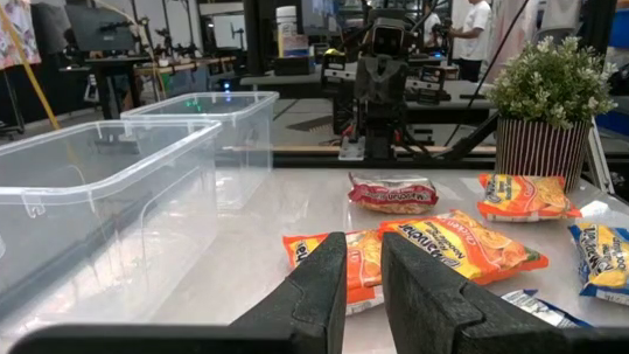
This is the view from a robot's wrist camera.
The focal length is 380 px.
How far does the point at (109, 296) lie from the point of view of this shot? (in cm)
~30.3 centimetres

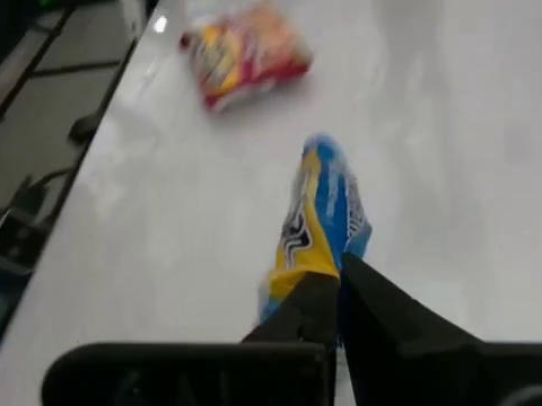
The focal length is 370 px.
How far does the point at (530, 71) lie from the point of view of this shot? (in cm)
~31.5 centimetres

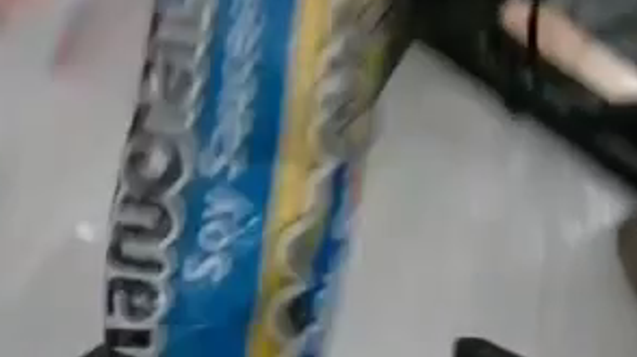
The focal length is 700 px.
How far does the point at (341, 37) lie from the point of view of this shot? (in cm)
~8.7 centimetres

